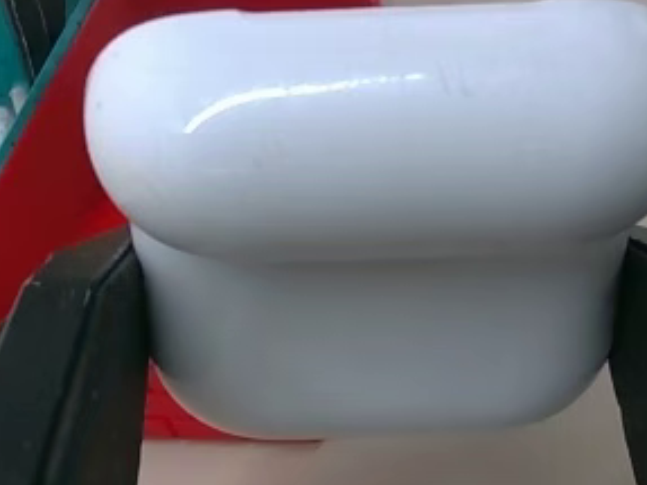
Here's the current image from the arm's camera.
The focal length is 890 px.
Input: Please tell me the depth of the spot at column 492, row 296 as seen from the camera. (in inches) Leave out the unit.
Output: 3.4
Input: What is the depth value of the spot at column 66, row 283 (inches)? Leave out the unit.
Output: 3.1
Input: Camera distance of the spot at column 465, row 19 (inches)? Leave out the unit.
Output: 3.0
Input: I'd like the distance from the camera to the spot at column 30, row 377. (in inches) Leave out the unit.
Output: 2.7
